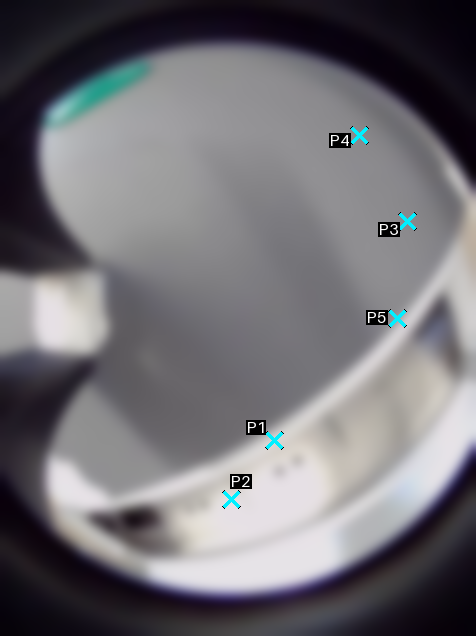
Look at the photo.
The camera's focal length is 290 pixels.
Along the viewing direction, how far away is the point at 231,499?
18.1 cm.

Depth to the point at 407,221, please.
7.7 cm.

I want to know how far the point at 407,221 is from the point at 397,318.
4.0 cm.

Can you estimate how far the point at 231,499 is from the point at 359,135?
25.8 cm.

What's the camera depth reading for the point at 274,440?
8.2 cm.

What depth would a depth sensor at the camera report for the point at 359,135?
7.3 cm.

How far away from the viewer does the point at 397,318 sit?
8.0 cm.

